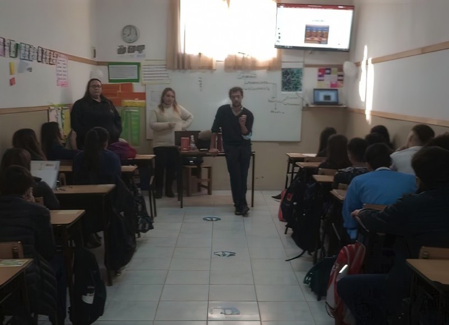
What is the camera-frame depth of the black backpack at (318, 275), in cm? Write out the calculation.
Edge pixels: (330, 256), (318, 300)
Actual size across the view ≈ 32.6 cm
Apparent size = sqrt((330 - 318)^2 + (300 - 256)^2) = 46 px
Focal length ≈ 440 px
Depth = focal length * actual size / apparent size = 440 * 32.6 / 46 = 311.8 cm
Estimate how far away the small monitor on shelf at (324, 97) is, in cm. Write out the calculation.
Edge pixels: (313, 96), (338, 96)
Actual size across the view ≈ 38.9 cm
Apparent size = 338 - 313 = 25 px
Depth = focal length * actual size / apparent size = 440 * 38.9 / 25 = 684.6 cm
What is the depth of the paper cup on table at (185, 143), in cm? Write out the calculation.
Edge pixels: (185, 137), (185, 150)
Actual size across the view ≈ 17.1 cm
Apparent size = 150 - 137 = 13 px
Depth = focal length * actual size / apparent size = 440 * 17.1 / 13 = 578.8 cm
